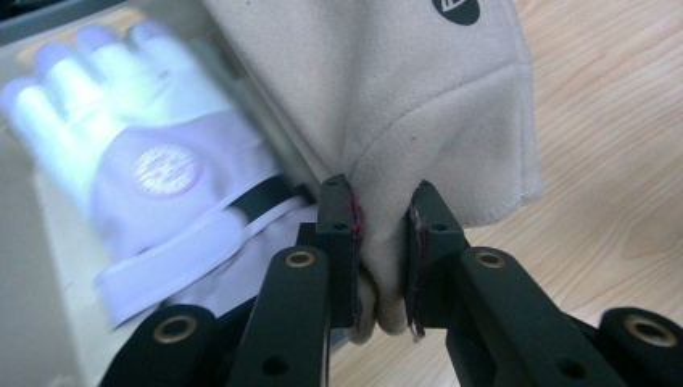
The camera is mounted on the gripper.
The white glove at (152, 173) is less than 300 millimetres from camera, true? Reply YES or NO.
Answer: YES
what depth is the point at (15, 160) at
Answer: 255 millimetres
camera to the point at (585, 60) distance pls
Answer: 303 millimetres
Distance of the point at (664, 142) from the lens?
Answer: 260 millimetres
